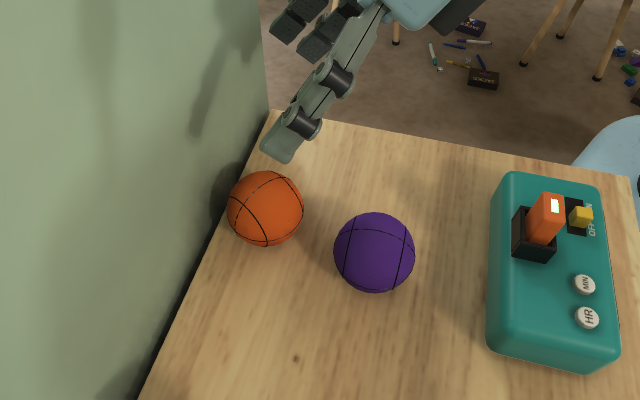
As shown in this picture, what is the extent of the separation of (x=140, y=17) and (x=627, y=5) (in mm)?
1542

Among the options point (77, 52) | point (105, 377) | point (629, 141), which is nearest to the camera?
point (77, 52)

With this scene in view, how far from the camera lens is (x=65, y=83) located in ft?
0.744

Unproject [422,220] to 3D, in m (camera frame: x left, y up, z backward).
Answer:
(-0.106, -0.021, -0.463)

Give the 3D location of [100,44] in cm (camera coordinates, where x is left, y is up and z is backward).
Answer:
(12.0, 8.5, -24.6)

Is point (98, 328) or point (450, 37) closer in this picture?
point (98, 328)

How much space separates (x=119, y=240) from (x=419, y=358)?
10.10 inches

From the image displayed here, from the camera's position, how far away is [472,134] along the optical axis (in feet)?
4.491

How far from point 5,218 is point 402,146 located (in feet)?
1.324

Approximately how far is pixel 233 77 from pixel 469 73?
4.143 feet

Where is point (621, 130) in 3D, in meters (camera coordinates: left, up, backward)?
(-0.686, 0.158, -1.023)

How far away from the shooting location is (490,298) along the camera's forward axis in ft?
1.265

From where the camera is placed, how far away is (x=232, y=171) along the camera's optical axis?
49.8 centimetres

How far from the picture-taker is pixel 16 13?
191mm

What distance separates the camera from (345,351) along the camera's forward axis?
38.4 centimetres

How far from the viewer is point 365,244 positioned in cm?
36.7

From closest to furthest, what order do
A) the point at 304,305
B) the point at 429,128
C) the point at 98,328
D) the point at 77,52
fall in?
the point at 77,52, the point at 98,328, the point at 304,305, the point at 429,128

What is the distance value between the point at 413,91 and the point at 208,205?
3.839 ft

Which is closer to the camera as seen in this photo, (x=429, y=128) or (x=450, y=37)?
(x=429, y=128)

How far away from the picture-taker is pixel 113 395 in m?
0.343

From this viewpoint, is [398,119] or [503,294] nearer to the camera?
[503,294]

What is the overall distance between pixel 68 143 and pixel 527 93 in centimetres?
152.4

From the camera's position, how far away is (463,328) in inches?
15.62
